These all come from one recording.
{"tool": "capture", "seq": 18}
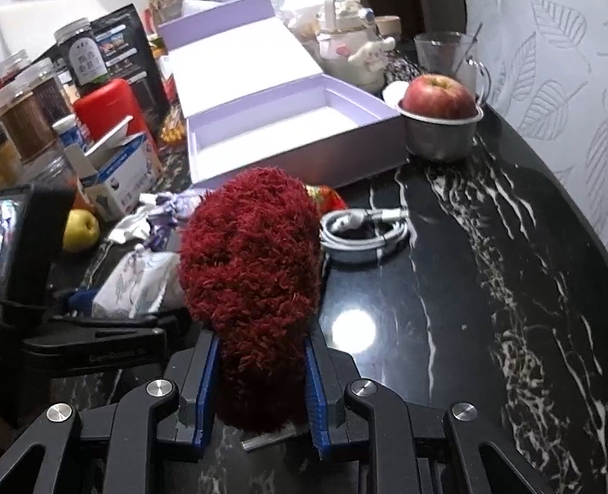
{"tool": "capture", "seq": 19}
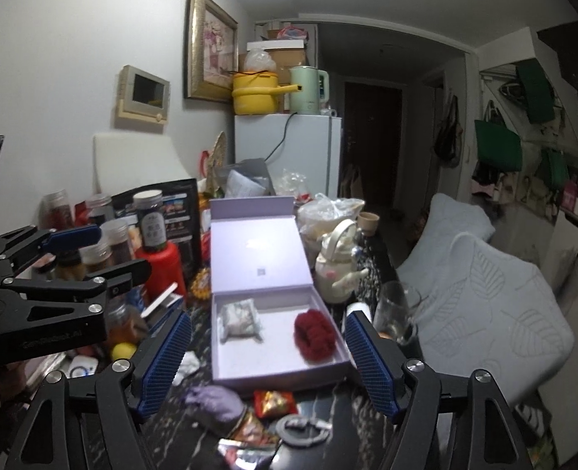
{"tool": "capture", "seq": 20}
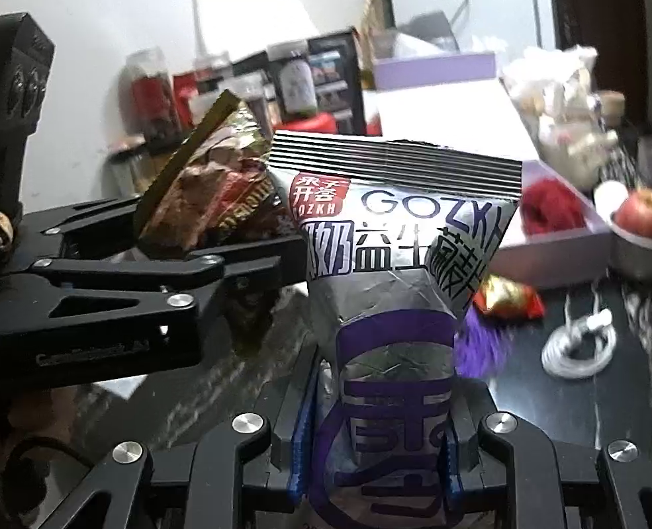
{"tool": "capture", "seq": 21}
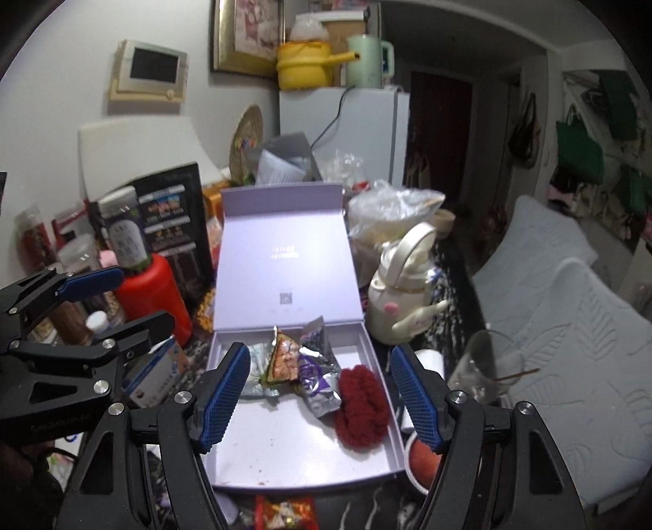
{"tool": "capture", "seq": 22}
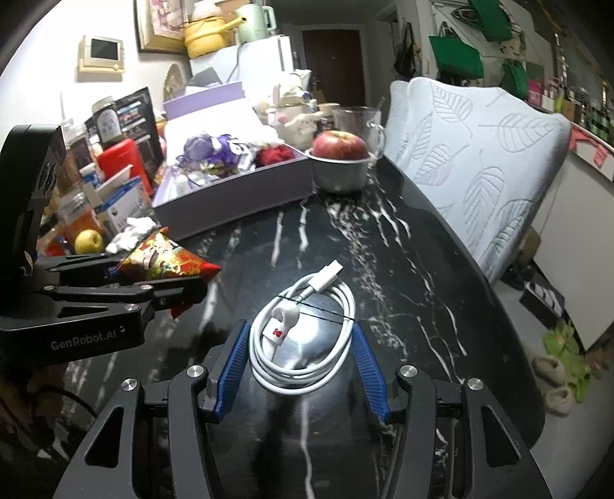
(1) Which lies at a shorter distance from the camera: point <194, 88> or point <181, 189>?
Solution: point <181, 189>
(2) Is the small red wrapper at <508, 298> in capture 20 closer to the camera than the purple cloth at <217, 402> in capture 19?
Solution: No
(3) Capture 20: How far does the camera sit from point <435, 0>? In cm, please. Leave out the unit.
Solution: 102
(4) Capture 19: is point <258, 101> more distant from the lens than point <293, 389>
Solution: Yes
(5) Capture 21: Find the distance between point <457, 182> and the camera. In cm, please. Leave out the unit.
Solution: 311
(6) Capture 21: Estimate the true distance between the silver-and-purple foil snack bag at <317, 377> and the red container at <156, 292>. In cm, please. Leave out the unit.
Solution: 25
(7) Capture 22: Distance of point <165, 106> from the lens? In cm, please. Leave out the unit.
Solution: 45
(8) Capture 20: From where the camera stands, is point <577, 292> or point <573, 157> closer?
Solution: point <577, 292>
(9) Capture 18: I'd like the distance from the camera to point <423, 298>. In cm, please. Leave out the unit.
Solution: 22
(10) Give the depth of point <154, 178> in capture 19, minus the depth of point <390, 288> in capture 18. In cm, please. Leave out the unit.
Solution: 43
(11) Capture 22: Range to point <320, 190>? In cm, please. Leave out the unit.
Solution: 34
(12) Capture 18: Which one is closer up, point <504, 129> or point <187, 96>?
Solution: point <504, 129>
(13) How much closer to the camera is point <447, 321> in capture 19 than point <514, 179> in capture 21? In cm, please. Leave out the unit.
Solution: 109
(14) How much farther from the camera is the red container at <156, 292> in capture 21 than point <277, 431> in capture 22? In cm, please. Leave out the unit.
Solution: 19
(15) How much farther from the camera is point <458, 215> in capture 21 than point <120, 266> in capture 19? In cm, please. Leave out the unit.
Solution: 280
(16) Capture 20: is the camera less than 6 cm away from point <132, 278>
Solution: No
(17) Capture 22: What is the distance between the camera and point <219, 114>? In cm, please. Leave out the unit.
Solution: 48
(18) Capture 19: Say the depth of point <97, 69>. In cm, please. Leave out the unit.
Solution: 39
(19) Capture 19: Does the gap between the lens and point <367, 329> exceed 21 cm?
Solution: No
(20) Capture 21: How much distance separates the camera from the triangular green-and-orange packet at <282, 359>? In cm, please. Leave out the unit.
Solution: 31
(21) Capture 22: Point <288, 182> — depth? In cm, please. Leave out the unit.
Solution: 31
